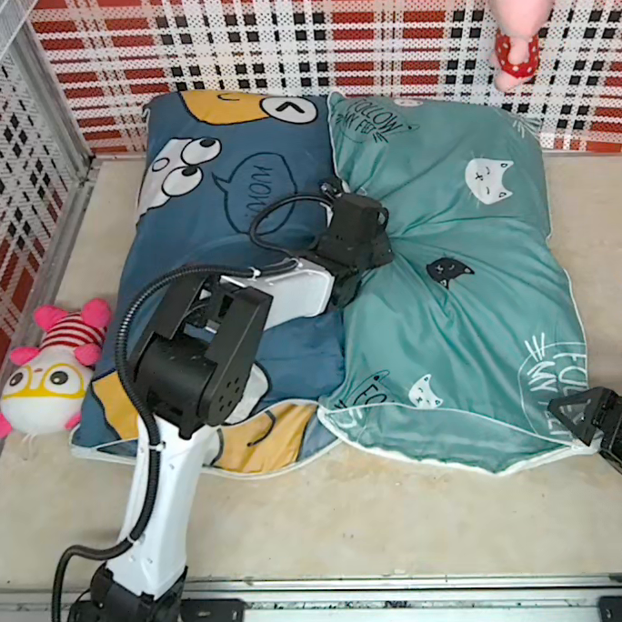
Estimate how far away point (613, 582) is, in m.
0.809
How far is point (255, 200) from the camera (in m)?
0.977
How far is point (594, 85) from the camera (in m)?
1.180
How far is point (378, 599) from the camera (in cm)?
78.0
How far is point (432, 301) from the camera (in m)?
0.923
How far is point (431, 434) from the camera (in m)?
0.901
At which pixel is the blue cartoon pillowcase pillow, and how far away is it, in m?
(227, 178), 0.997 m
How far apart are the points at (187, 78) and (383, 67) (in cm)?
34.1
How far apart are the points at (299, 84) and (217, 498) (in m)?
0.686
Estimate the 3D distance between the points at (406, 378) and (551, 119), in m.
0.602
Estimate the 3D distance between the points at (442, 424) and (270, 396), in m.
0.239
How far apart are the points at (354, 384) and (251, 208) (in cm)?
29.2
